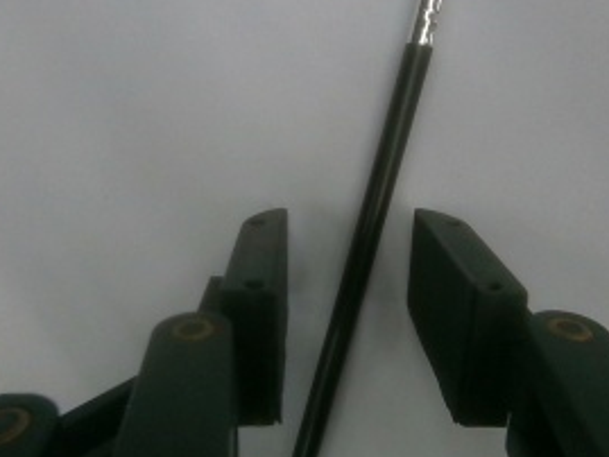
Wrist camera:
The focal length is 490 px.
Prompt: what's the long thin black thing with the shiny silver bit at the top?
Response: looks like a paintbrush

Prompt: Range to the spot at pixel column 539, row 164? Reply in plain English.
Response: The estimated depth of the spot at pixel column 539, row 164 from the camera is 11.2 centimetres.

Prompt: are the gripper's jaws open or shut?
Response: open

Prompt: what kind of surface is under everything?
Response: a plain whitish-grey surface

